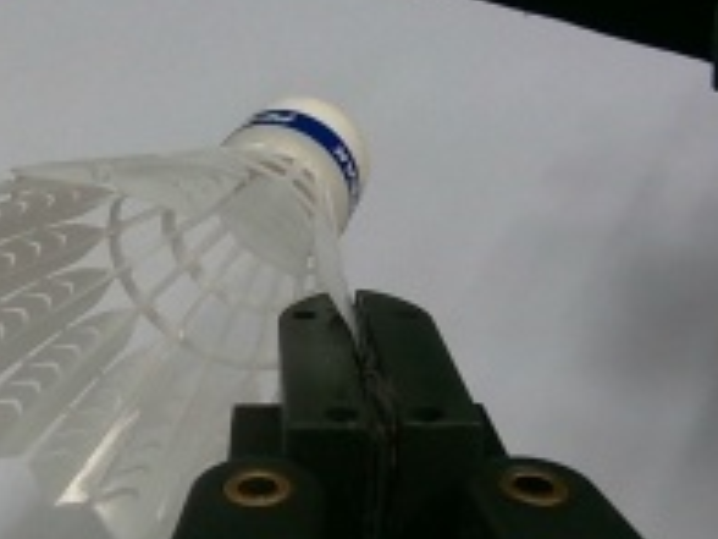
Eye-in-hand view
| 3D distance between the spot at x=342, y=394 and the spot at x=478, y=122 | 27.3 cm |
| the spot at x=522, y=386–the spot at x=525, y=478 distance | 18.1 cm |
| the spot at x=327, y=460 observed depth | 7.8 cm |
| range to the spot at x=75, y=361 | 12.3 cm |
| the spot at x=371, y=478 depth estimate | 7.9 cm |
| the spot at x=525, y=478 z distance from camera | 7.5 cm |
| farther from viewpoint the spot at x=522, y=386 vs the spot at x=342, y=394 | the spot at x=522, y=386 |
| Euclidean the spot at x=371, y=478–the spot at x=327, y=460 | 0.5 cm |
